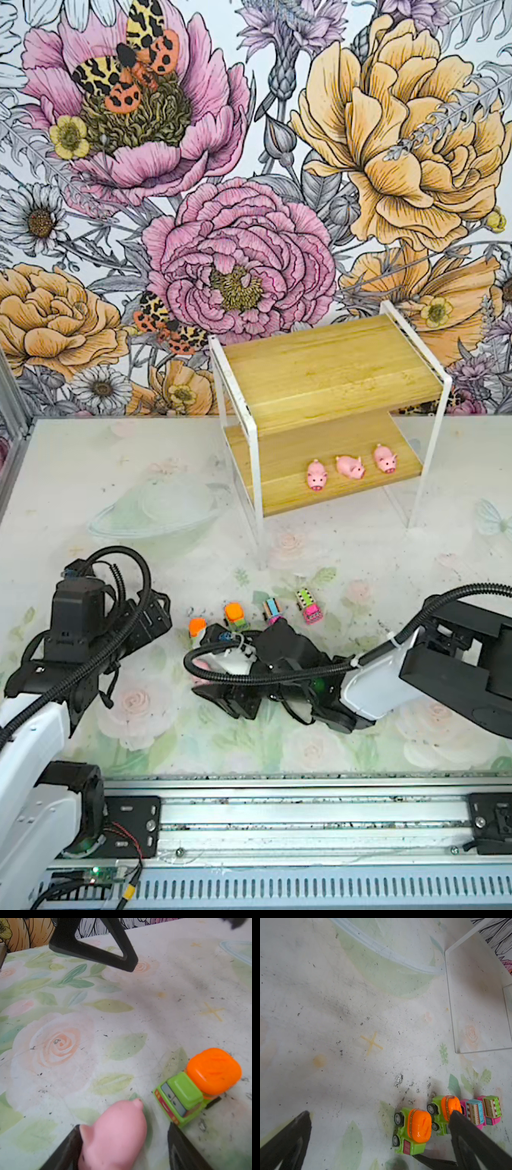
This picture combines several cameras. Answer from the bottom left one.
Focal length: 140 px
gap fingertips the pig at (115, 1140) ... 1.9 cm
